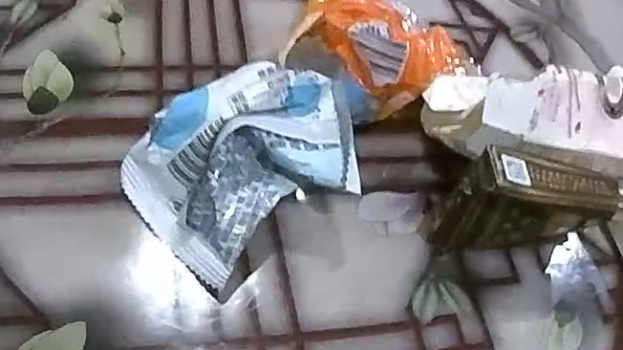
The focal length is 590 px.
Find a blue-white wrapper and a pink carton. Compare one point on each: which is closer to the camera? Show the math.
Blue-white wrapper: at (243, 166), depth ≈ 20.7 cm
Pink carton: at (577, 109), depth ≈ 25.2 cm
Comparison: 20.7 < 25.2
Answer: blue-white wrapper
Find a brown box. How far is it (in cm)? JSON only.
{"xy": [520, 205], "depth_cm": 22.7}
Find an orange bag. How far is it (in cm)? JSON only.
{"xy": [376, 32], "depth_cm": 22.9}
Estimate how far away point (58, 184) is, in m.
0.212
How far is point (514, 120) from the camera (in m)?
0.234
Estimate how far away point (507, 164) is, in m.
0.221
